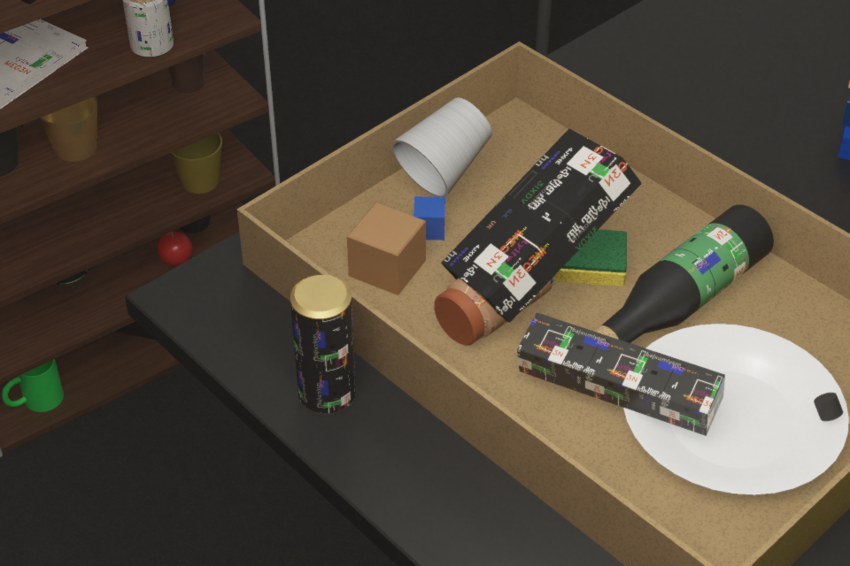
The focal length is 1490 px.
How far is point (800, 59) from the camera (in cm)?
175.1
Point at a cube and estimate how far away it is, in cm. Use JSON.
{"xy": [386, 248], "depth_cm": 143.3}
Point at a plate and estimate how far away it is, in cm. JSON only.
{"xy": [751, 415], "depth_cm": 135.5}
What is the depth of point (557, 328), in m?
1.350
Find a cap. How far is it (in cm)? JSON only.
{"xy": [828, 407], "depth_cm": 131.8}
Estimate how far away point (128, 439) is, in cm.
247.0
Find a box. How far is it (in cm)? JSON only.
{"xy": [622, 373], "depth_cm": 131.3}
